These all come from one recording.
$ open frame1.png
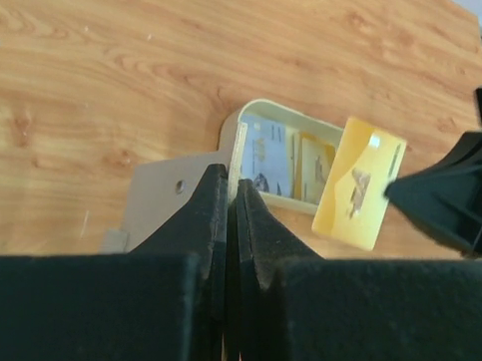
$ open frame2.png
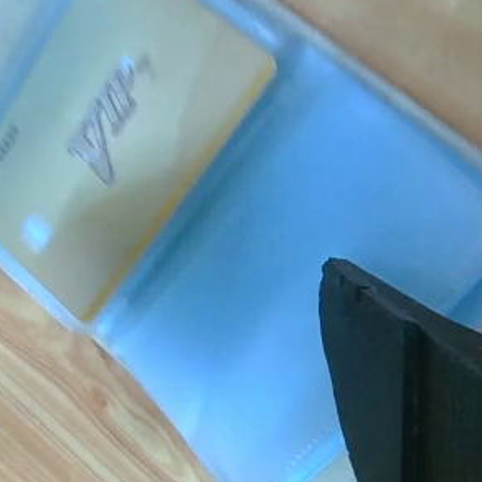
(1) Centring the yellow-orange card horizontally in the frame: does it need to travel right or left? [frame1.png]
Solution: left
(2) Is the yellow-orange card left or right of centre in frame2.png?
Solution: left
